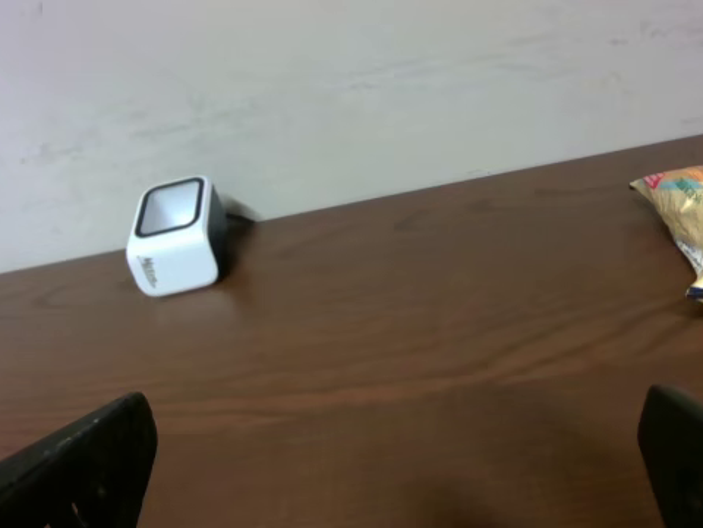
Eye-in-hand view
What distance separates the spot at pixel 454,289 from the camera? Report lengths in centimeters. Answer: 40.8 cm
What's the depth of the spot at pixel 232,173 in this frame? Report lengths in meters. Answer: 0.597 m
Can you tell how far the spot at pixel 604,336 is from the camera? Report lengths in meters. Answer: 0.319 m
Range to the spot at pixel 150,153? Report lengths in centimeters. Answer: 58.7 cm
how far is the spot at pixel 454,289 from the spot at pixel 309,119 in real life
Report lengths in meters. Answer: 0.277 m
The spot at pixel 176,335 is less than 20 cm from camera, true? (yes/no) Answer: No
